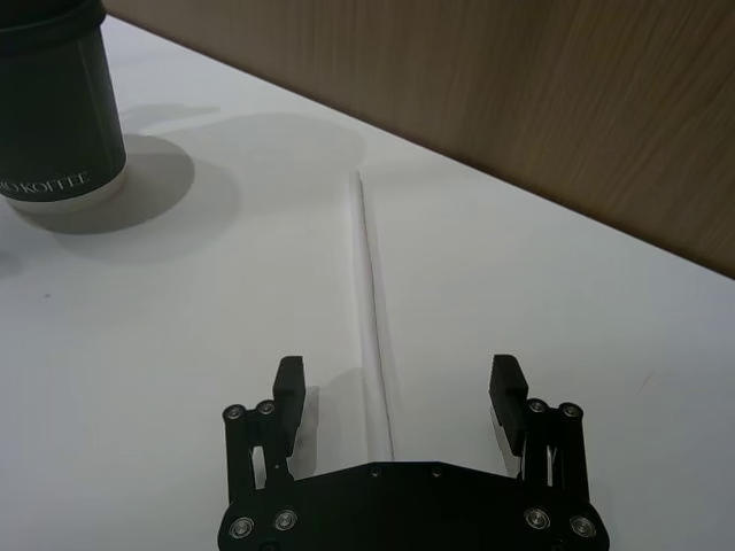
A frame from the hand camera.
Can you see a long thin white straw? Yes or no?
Yes

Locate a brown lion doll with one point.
No brown lion doll visible

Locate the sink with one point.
Not in this picture

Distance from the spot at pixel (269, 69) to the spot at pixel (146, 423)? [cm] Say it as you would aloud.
Twenty-nine centimetres

